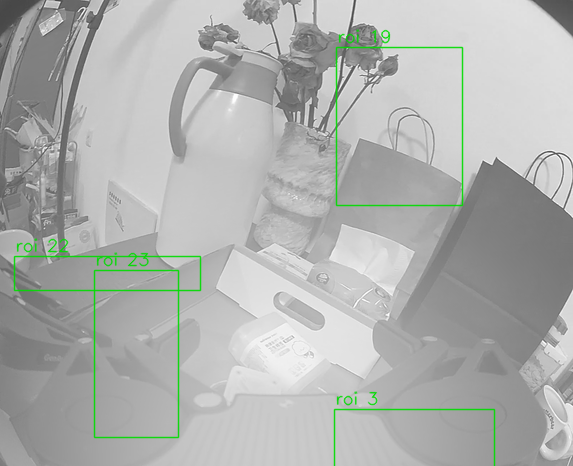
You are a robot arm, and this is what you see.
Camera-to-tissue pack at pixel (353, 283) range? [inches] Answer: 14.9
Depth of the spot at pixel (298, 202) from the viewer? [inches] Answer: 17.7
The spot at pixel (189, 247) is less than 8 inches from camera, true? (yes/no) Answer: No
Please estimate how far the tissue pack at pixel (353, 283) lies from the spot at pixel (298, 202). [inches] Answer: 6.6
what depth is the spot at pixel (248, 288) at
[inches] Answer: 13.1
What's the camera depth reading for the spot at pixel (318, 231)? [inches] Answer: 21.6
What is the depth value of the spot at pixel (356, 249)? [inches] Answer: 16.8
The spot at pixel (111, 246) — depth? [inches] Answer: 13.7
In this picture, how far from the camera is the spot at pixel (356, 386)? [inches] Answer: 11.0
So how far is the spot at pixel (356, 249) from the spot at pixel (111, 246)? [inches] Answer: 15.5
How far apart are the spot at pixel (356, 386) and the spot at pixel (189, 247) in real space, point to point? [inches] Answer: 10.9
